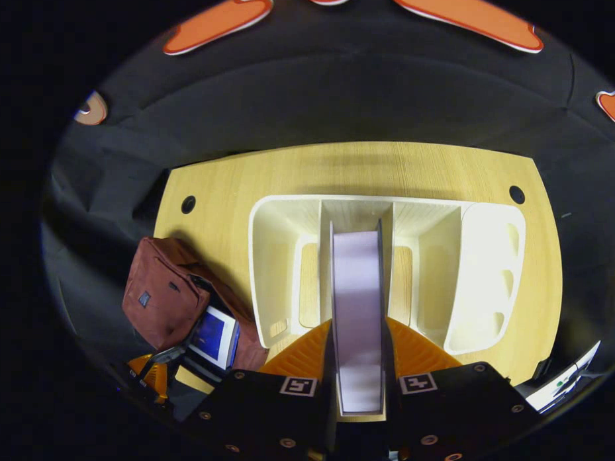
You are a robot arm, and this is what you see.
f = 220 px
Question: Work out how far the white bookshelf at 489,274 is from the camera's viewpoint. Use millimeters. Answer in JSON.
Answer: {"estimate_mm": 194}

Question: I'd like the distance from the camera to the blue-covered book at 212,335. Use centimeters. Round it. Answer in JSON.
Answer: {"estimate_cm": 39}

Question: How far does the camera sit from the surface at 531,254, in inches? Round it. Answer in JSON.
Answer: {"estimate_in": 12}

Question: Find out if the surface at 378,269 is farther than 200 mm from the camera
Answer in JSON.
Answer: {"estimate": false}

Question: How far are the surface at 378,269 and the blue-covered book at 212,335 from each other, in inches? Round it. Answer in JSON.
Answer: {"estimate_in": 18}

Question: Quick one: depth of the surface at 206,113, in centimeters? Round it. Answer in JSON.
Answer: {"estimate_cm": 30}

